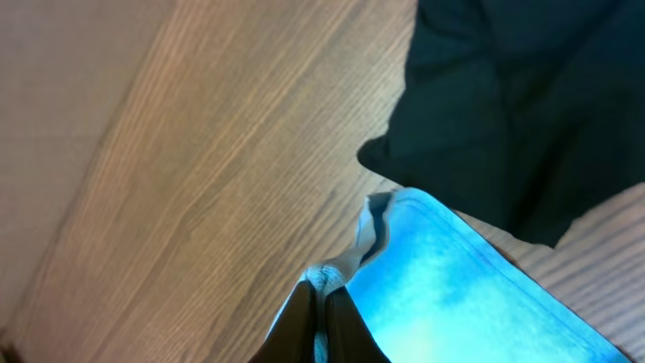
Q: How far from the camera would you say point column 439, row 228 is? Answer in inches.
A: 9.3
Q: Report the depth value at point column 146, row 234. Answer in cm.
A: 38.2
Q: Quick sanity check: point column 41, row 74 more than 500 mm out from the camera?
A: no
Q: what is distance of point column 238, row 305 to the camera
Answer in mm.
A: 331
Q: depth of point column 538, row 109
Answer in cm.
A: 19.9
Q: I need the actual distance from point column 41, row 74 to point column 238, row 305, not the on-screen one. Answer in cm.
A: 28.0
